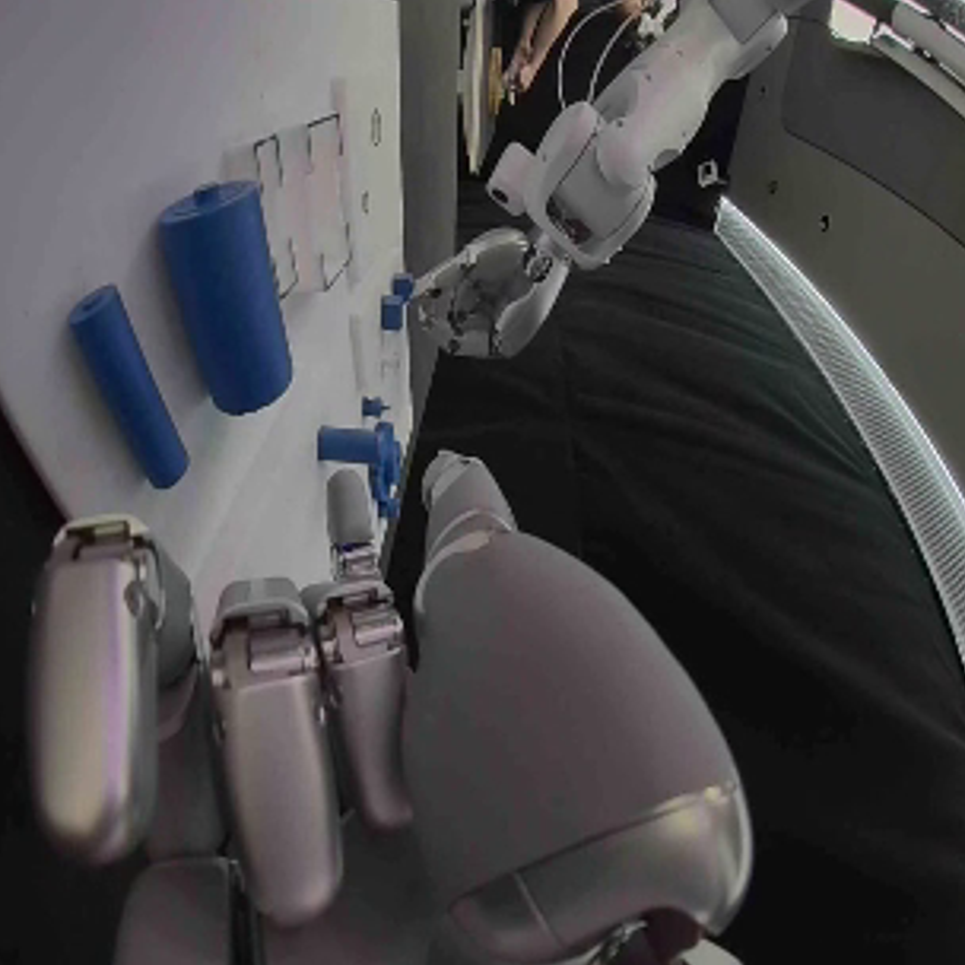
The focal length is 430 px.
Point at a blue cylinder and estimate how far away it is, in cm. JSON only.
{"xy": [214, 242], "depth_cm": 10.8}
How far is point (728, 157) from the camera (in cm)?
238.0
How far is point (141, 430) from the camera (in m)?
0.10
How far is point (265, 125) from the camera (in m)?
0.15
